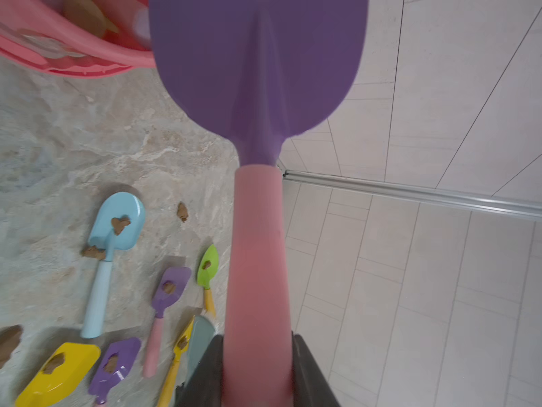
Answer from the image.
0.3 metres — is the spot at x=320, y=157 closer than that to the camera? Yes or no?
no
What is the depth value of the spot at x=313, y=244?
0.799 metres
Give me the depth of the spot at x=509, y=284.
0.593 metres
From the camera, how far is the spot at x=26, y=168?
0.239 metres
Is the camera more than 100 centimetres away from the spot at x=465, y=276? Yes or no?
no
